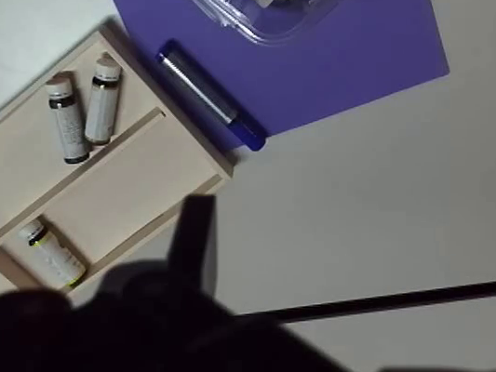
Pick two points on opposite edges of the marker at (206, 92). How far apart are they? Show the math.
Physical size ≈ 12.9 cm
Edge pixels: (161, 47), (261, 147)
Size in pixels = √((261 - 161)² + (147 - 47)²) = 141 px
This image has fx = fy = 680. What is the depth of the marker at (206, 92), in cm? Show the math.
Distance = focal length × physical size / size in pixels = 680 × 12.9 / 141 = 62.2 cm
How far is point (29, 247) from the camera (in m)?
0.69
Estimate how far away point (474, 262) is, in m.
0.71
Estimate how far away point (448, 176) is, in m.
0.67
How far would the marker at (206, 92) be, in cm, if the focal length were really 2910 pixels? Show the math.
Distance = focal length × physical size / size in pixels = 2910 × 12.9 / 141 = 266.2 cm
